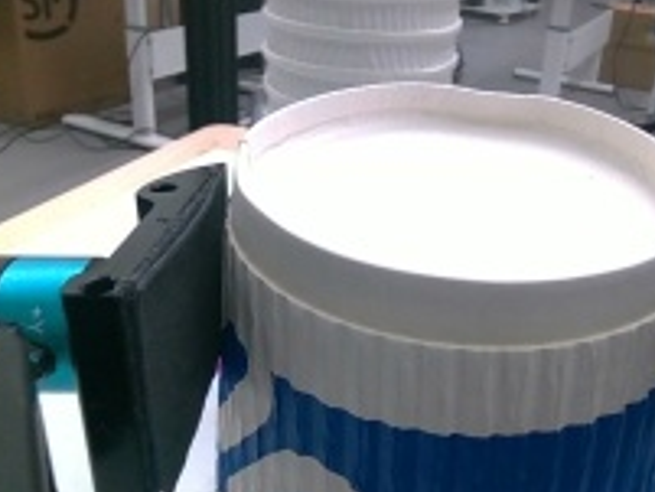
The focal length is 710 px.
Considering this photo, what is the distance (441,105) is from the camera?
125 millimetres

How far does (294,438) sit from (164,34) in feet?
7.599

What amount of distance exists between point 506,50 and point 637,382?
407.1cm

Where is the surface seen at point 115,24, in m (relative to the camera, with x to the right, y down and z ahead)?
(-0.764, -0.806, 2.588)

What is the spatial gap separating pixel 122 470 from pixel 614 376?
5.4 centimetres

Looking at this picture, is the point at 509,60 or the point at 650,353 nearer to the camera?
the point at 650,353

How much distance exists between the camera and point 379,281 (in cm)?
7.2

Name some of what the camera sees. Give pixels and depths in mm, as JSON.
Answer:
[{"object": "cup", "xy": [457, 470], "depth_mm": 76}]

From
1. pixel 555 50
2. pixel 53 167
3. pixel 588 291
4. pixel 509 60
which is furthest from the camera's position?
pixel 509 60

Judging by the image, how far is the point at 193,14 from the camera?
57.10 inches

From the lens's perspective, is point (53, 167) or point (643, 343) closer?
point (643, 343)

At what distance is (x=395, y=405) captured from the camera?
7.5cm

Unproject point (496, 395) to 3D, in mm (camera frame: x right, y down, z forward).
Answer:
(18, 15, 73)

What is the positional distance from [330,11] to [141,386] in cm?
19.8

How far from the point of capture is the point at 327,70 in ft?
0.843

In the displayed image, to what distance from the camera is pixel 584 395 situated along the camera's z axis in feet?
0.244

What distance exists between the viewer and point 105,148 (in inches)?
93.16

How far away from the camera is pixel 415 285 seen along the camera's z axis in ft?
0.232
